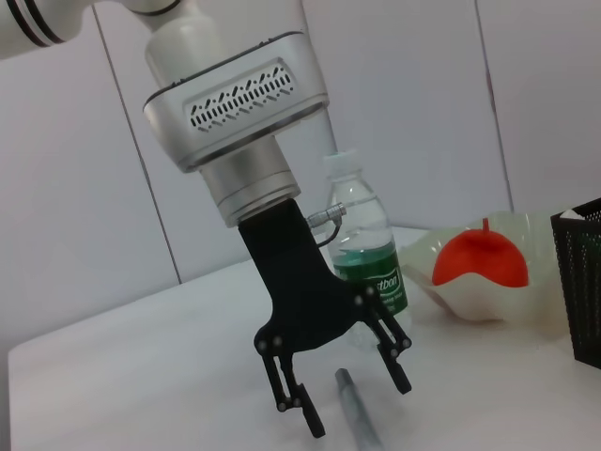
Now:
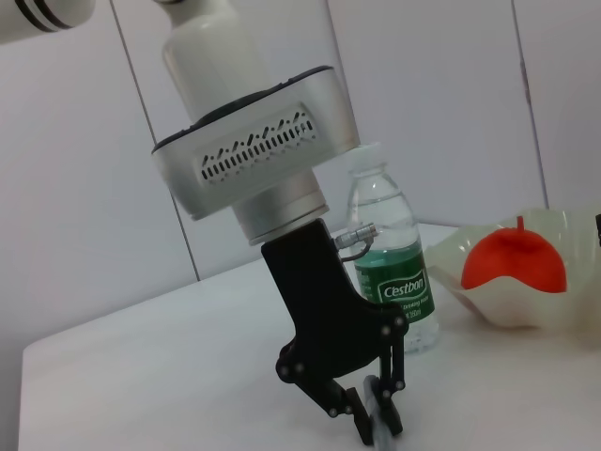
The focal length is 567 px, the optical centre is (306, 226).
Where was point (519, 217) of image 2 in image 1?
[485, 219]
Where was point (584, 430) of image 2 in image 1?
[541, 410]
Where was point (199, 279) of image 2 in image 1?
[181, 282]
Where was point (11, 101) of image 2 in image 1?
out of view
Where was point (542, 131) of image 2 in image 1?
[506, 139]
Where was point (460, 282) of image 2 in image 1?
[431, 279]
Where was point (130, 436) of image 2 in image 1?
[120, 428]
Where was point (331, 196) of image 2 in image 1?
[308, 201]
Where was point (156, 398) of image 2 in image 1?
[143, 394]
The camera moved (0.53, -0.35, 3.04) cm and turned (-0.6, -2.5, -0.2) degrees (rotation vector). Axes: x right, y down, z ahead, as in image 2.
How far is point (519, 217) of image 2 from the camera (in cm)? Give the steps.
In image 1: (485, 219)
Lens distortion: small
Without the rotation = (485, 219) rotated by (0.6, 2.5, 0.2) degrees = (513, 214)
Parallax in x = 513 - 519 = -6 px, too small to triangulate
Depth by eye ≈ 49.8 cm
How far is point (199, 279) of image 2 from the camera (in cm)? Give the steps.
In image 1: (181, 282)
Lens distortion: small
Without the rotation = (181, 282) rotated by (0.6, 2.5, 0.2) degrees = (207, 275)
Parallax in x = 207 - 199 = 8 px, too small to triangulate
Depth by eye ≈ 91.5 cm
